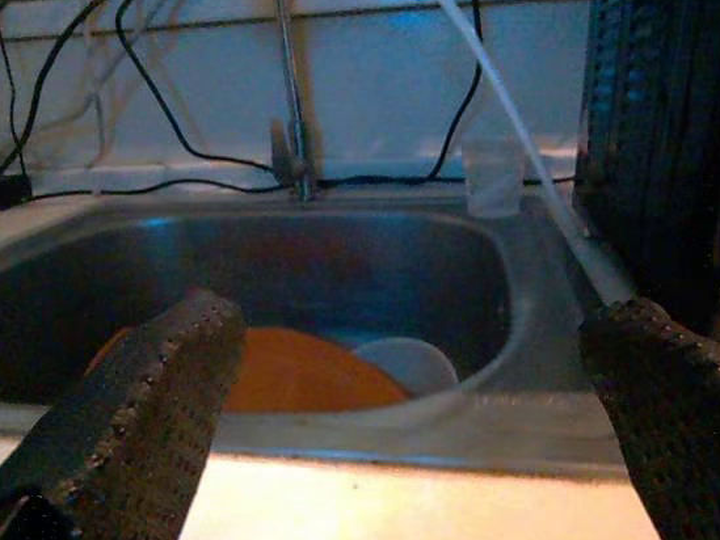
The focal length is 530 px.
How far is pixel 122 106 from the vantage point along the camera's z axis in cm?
66.8

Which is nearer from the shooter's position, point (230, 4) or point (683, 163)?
point (683, 163)

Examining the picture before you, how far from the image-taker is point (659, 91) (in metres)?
0.29

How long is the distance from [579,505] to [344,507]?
0.277 feet

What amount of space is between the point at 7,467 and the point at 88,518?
0.036 ft

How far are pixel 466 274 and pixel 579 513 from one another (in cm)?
33.7

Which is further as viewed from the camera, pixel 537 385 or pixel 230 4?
pixel 230 4

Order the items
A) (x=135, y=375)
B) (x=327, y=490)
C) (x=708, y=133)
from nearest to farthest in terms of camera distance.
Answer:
(x=135, y=375)
(x=327, y=490)
(x=708, y=133)

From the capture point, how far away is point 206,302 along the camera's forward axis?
0.299 ft

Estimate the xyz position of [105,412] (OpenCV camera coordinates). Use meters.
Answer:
(-0.030, 0.017, 0.063)

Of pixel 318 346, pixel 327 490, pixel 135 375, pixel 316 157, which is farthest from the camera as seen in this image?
pixel 316 157

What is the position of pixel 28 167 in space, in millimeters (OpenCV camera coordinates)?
(-452, -140, 726)

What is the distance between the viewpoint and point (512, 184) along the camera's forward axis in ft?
1.64

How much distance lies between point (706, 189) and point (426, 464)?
0.590ft

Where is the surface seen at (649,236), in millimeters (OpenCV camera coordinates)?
(172, -20, 304)

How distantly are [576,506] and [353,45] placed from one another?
53.5 cm

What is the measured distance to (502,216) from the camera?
51.1 centimetres

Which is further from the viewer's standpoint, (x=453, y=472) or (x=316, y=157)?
(x=316, y=157)

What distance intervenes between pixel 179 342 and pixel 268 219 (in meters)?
0.53

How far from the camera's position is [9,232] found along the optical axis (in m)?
0.59

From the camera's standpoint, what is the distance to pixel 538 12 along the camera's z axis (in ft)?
1.75

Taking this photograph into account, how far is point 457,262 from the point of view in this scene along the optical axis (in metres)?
0.52

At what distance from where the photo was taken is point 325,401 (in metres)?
0.45
